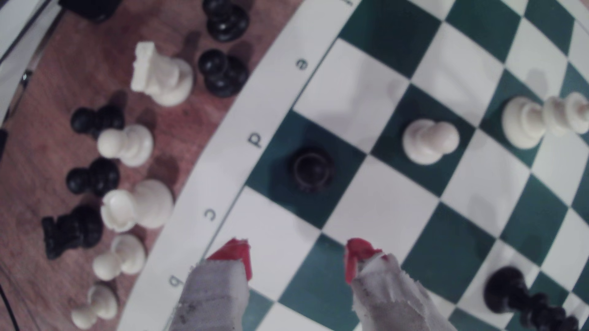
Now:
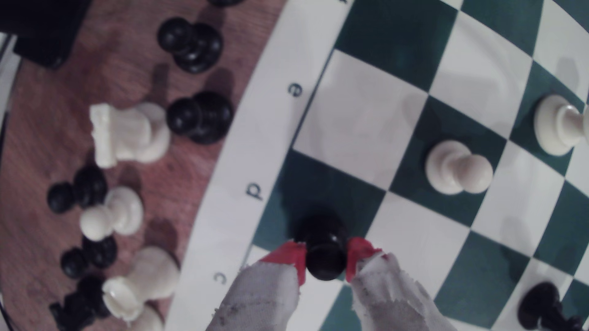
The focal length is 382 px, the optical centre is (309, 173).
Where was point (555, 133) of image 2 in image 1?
[521, 126]
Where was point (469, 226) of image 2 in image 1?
[439, 197]
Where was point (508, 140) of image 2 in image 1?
[477, 128]
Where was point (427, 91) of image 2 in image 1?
[409, 79]
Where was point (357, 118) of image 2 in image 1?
[349, 92]
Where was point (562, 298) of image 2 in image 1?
[529, 287]
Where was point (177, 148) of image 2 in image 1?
[195, 98]
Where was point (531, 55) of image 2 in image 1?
[503, 63]
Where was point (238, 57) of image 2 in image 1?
[259, 32]
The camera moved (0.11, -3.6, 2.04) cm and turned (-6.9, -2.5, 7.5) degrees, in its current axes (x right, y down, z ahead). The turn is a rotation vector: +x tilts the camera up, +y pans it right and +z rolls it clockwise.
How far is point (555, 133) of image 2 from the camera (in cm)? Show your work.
Match in image 1: (521, 126)
Lens distortion: too large to triangulate
Depth ≈ 11.6 cm
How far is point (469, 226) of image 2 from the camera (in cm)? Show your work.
Match in image 1: (439, 197)
Lens distortion: too large to triangulate
Depth ≈ 13.3 cm
